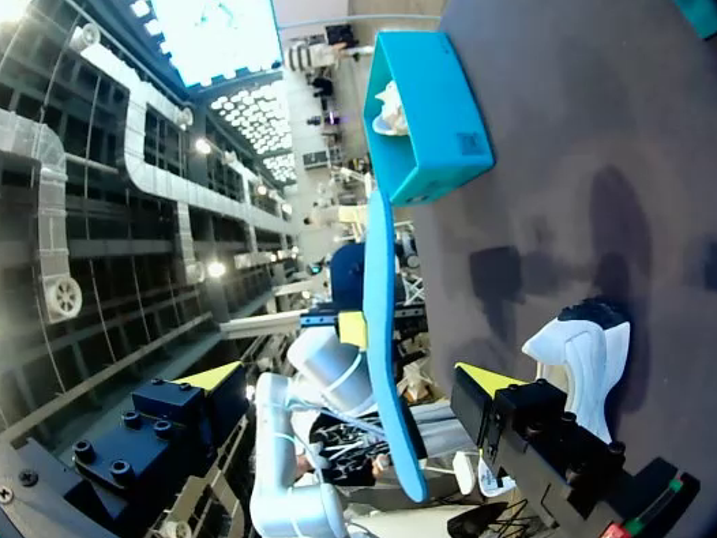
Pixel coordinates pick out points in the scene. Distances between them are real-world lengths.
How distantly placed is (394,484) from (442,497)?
624mm

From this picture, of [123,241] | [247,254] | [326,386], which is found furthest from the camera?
[247,254]

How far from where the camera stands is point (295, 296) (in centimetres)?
757.5

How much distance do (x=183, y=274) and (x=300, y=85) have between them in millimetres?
5495

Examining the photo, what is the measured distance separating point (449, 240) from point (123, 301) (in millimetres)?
5067

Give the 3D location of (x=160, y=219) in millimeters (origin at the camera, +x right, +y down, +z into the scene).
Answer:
(-4049, -992, 4801)

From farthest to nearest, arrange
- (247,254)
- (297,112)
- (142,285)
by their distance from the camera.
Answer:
(247,254), (297,112), (142,285)

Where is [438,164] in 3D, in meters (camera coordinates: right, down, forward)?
(0.124, -0.162, 0.412)

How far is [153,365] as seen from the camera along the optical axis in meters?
4.047

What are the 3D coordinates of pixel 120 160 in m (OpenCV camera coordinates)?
(-4.118, -1.883, 3.434)

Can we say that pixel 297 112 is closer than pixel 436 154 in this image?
No

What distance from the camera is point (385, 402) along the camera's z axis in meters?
0.197

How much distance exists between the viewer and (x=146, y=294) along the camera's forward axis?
13.877 ft

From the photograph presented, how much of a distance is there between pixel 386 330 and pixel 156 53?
708.0cm

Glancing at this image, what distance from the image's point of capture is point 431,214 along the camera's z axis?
0.799 m

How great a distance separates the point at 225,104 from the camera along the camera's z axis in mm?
6172

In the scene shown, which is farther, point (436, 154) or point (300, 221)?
point (300, 221)

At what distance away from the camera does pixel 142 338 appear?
3.919 metres

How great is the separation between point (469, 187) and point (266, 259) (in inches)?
291.21

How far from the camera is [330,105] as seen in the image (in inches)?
253.65

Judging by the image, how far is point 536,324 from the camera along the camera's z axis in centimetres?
38.7

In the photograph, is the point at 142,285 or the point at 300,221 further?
the point at 300,221

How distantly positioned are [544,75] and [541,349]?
320 mm
